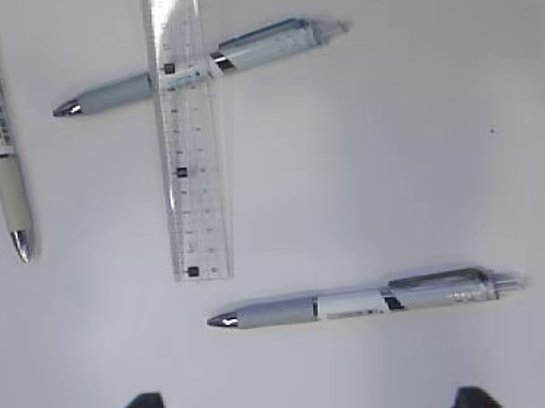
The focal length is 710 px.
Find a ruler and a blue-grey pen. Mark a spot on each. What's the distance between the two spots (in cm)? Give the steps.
Ruler: at (200, 245), depth: about 35.7 cm
Blue-grey pen: at (472, 284), depth: about 32.6 cm
Offset across the image: about 13.0 cm
Depth offset = 35.7 - 32.6 = 3.1 cm
Distance = sqrt(offset across the image^2 + depth offset^2) = sqrt(13.0^2 + 3.1^2) = 13.4 cm
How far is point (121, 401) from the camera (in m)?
0.370
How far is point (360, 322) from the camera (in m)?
0.344
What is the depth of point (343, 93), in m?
0.342
